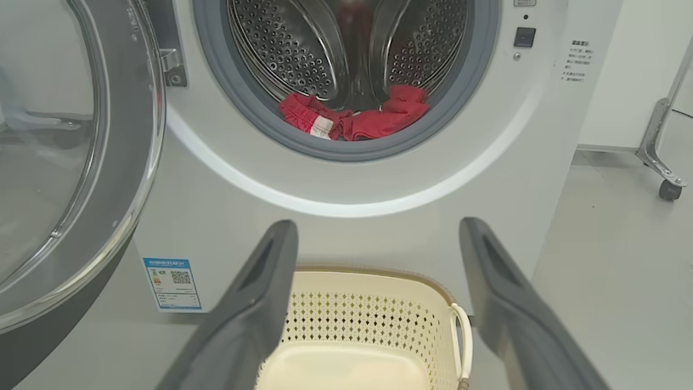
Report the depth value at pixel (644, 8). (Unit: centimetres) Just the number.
96.1
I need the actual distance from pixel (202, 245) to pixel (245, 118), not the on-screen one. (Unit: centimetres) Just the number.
19.1
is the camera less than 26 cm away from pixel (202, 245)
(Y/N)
N
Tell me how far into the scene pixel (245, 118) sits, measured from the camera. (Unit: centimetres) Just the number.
50.6
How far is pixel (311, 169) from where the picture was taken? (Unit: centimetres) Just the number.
53.9
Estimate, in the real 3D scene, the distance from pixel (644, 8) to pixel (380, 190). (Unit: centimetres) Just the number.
93.2
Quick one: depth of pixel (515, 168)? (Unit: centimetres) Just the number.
51.7
